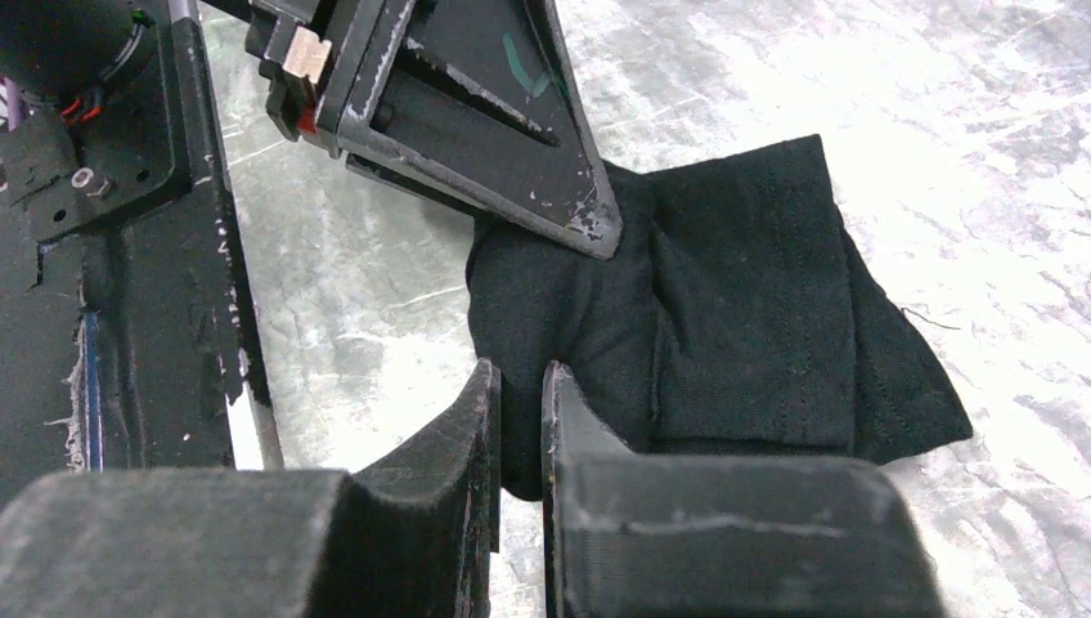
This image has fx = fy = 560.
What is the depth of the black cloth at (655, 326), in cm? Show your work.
True size ≈ 11.7 cm
Opposite edges: (477, 352), (885, 294)
Size in pixels = sqrt((885 - 477)^2 + (352 - 294)^2) = 412 px
Depth = focal length * true size / size in pixels = 560 * 11.7 / 412 = 15.9 cm
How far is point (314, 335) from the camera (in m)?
0.203
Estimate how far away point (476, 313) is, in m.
0.165
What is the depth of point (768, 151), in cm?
17.5
